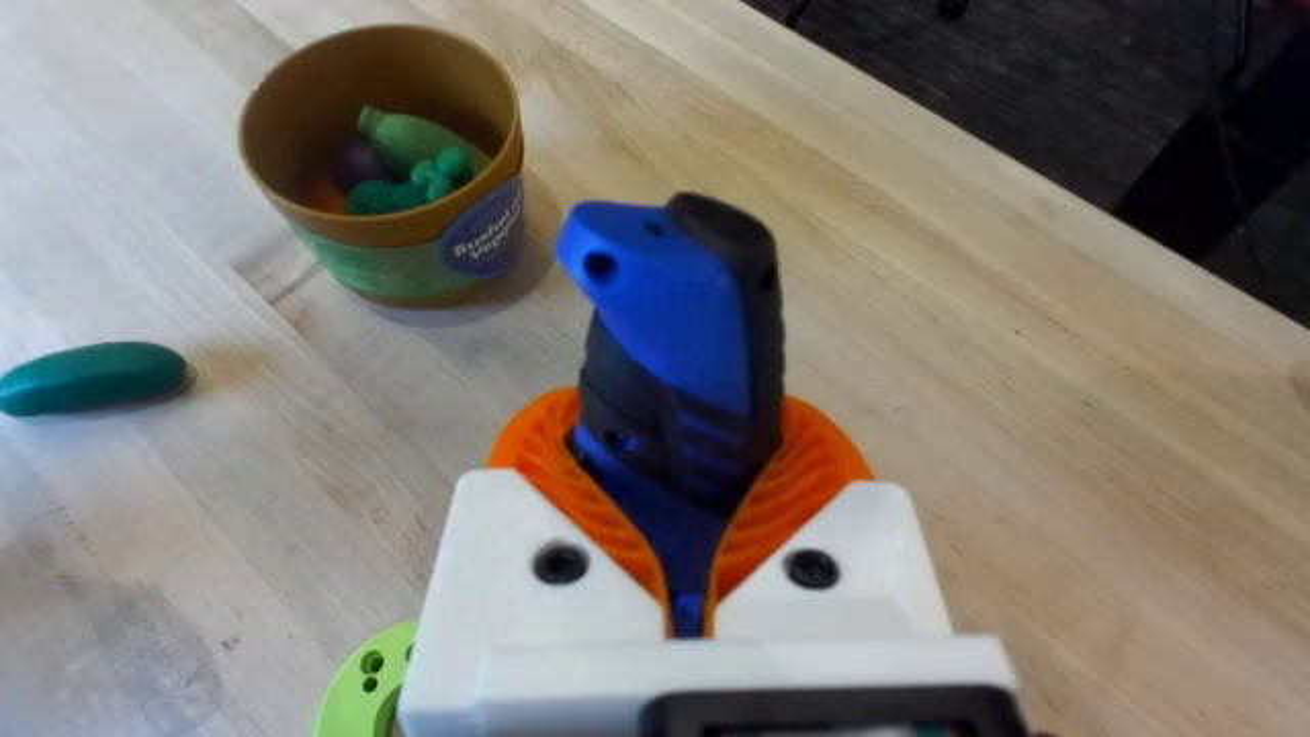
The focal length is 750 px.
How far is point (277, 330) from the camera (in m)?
0.43
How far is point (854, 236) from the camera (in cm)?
47.8
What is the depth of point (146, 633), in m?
0.35
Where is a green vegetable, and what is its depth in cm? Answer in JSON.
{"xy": [107, 375], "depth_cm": 38.1}
